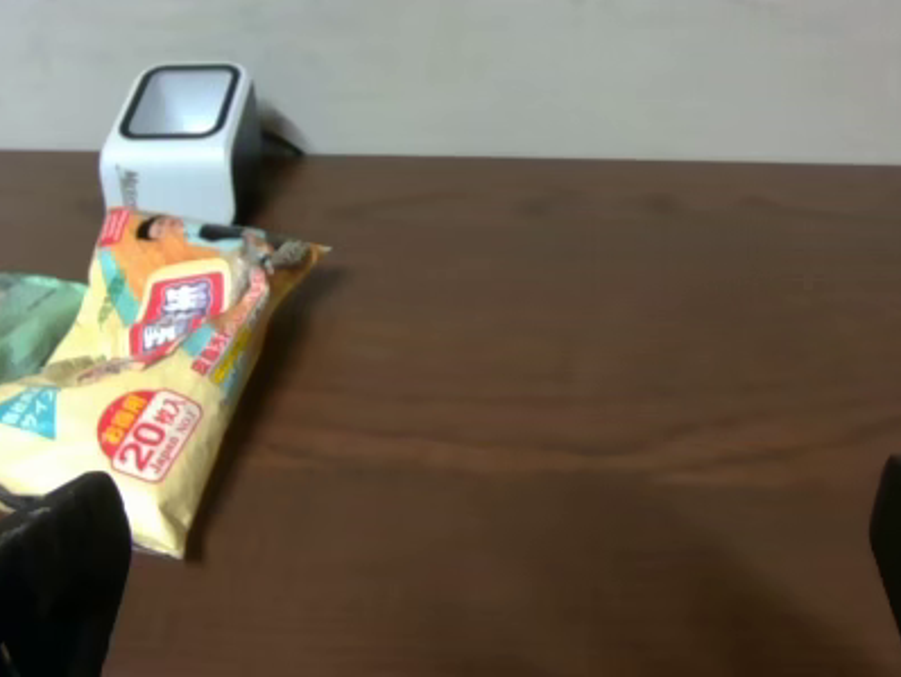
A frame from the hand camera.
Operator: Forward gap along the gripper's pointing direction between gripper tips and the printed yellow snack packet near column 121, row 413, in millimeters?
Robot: 166 mm
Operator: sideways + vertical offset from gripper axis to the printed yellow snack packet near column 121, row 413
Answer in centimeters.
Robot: left by 14.5 cm, down by 10.2 cm
